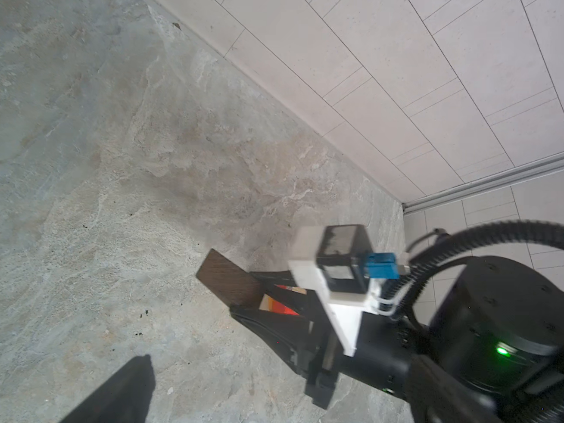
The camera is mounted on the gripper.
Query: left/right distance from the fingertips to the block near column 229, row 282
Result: From here, 4.4 centimetres left.
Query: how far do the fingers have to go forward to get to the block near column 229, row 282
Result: About 14.4 centimetres.
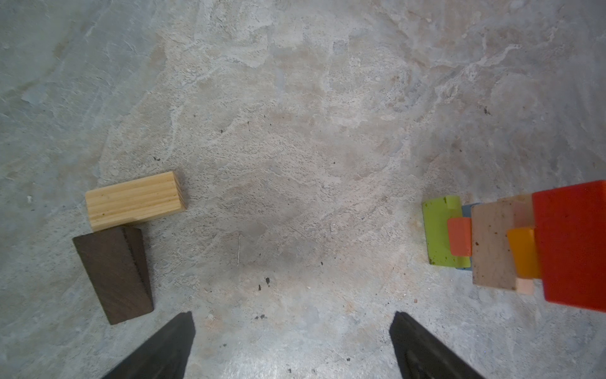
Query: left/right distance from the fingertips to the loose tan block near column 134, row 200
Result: From here, 11.7 centimetres left.
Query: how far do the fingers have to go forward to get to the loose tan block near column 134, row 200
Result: About 8.3 centimetres.
